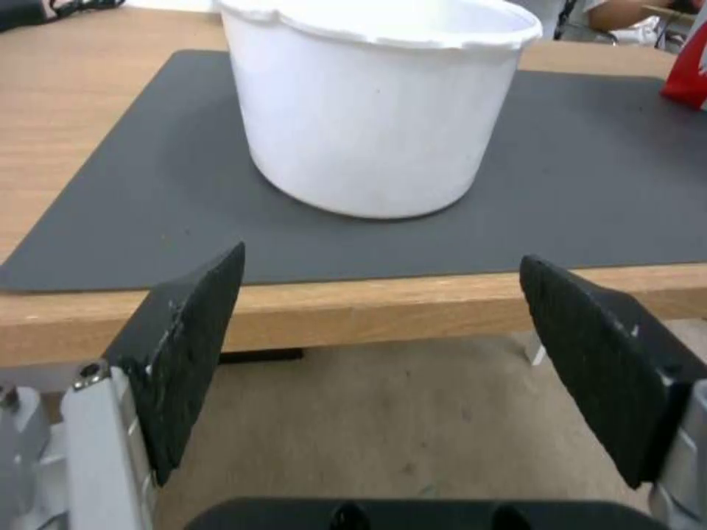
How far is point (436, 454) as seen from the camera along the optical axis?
1.011 metres

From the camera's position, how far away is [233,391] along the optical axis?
108.1 centimetres

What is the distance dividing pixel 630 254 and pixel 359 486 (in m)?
0.832

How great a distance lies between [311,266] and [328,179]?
4.9 centimetres

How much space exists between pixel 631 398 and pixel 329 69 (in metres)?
0.173

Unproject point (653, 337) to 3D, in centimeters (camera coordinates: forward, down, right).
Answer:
(8.4, 1.3, 7.2)

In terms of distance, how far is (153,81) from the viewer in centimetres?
40.4

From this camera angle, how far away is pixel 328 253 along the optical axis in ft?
0.735

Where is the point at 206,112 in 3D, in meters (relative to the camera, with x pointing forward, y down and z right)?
(0.357, -0.115, -0.145)

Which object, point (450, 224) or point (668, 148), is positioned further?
point (668, 148)

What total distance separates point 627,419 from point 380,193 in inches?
6.85

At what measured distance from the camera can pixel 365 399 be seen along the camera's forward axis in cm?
110.1

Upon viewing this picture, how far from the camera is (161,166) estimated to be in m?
0.278

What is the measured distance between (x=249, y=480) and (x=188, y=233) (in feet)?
2.741

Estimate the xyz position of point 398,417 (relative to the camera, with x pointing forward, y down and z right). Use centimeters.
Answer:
(107.1, 33.7, 13.8)

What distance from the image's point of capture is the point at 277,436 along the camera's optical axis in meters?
1.004

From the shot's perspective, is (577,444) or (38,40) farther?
(577,444)

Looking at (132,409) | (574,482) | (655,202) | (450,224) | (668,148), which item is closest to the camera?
(132,409)

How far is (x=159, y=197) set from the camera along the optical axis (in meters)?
0.250

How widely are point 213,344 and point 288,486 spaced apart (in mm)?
923

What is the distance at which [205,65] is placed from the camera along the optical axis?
0.461 m

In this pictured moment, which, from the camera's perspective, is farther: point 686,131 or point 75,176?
point 686,131

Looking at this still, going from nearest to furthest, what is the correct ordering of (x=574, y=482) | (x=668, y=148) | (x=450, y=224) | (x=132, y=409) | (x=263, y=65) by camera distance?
(x=132, y=409) → (x=263, y=65) → (x=450, y=224) → (x=668, y=148) → (x=574, y=482)
